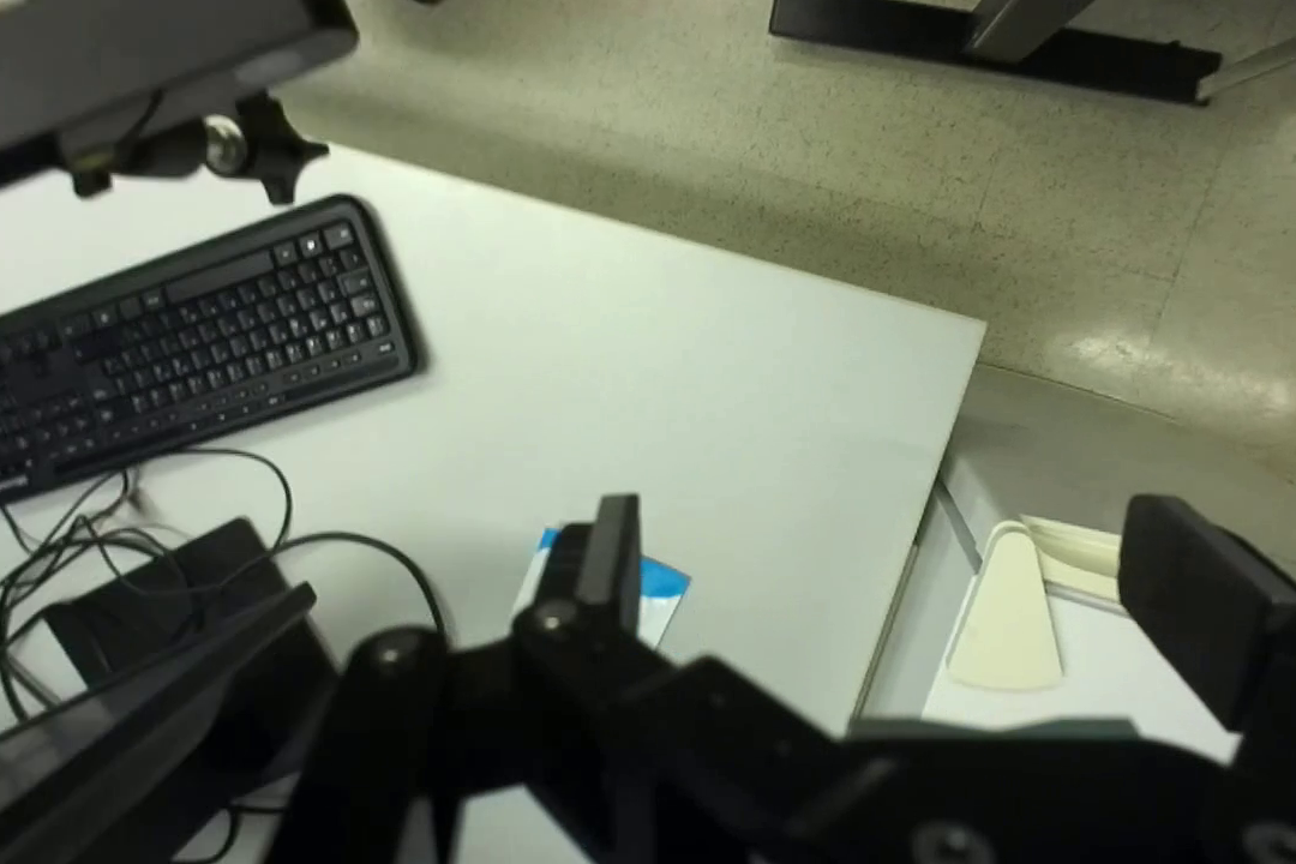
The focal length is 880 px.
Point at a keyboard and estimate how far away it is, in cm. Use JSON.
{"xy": [186, 335], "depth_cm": 76.5}
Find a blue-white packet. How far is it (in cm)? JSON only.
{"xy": [665, 583], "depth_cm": 81.2}
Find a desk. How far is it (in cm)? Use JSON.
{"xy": [691, 360], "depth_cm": 76.3}
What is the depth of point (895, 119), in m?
1.46
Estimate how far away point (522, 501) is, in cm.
81.1
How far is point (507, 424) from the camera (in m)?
0.80
